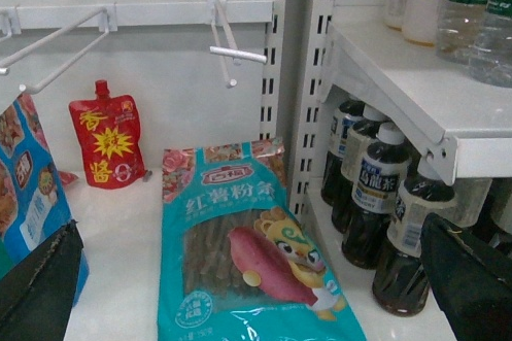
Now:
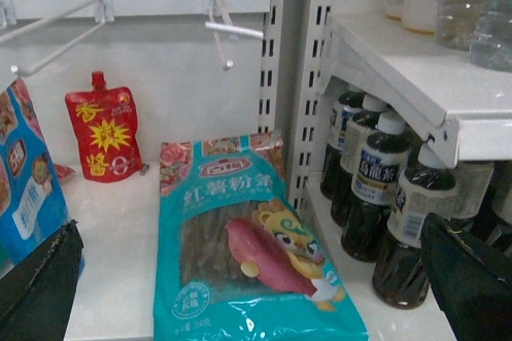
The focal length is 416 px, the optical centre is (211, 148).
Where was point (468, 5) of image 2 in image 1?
[467, 20]
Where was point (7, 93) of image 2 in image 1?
[14, 106]
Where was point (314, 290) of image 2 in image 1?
[315, 299]
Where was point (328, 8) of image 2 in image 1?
[329, 18]
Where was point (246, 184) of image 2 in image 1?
[248, 193]
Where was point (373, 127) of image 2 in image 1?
[373, 136]
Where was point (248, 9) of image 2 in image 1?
[250, 19]
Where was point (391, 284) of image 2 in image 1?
[391, 292]
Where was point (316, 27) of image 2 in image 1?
[318, 36]
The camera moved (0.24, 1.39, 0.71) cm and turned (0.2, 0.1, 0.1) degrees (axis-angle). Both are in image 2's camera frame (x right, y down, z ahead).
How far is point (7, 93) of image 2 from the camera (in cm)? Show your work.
Match in image 1: (14, 106)
Lens distortion: small
With the camera's turn undone = (14, 106) rotated by (-0.2, -0.1, -0.1) degrees = (13, 108)
Parallax in y = 108 - 93 = 15 px
Pixels from centre = 108 - 148 = -40 px
Depth = (focal length · move down - pixels from centre · move ahead) / parallax = (416 · 1.39 - (-40) · 0.71) / 15 = (578.24 - (-28.4)) / 15 = 606.64 / 15 = 40.4 cm
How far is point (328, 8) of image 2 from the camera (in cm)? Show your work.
Match in image 1: (329, 18)
Lens distortion: small
With the camera's turn undone = (329, 18) rotated by (-0.2, -0.1, -0.1) degrees = (328, 19)
Parallax in y = 19 - 8 = 11 px
Pixels from centre = 19 - 148 = -129 px
Depth = (focal length · move down - pixels from centre · move ahead) / parallax = (416 · 1.39 - (-129) · 0.71) / 11 = (578.24 - (-91.59)) / 11 = 669.83 / 11 = 60.9 cm
